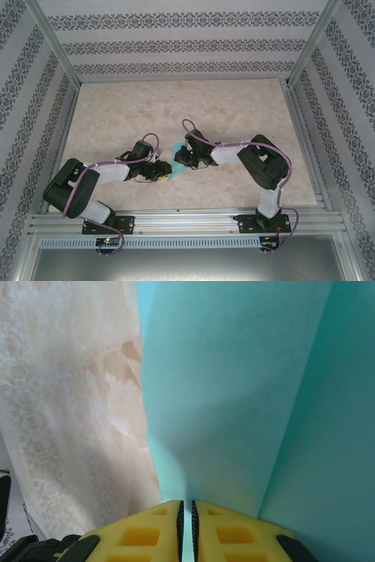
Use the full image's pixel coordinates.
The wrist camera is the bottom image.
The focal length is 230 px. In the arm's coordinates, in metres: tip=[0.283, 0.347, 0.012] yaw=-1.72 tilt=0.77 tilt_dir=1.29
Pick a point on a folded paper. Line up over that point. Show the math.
Folded paper: pixel (234, 398)
Going straight down, the gripper lands at: (193, 507)
Gap right in the picture ≈ 0.015 m
Gap up in the picture ≈ 0.048 m
Picture right, in the arm's axes = (cos(yaw), sin(yaw)) = (cos(-1.72), sin(-1.72)) = (-0.149, -0.989)
Picture up, in the arm's axes = (-sin(yaw), cos(yaw)) = (0.989, -0.149)
Move = gap right × picture right + gap up × picture up = 0.015 × (-0.149, -0.989) + 0.048 × (0.989, -0.149) = (0.045, -0.022) m
Target = tip + move = (0.283, 0.347) + (0.045, -0.022) = (0.328, 0.325) m
Length of the move = √(0.045² + (-0.022)²) = 0.050 m
Lined up already (within 0.02 m)? 0.050 ≥ 0.02, so no
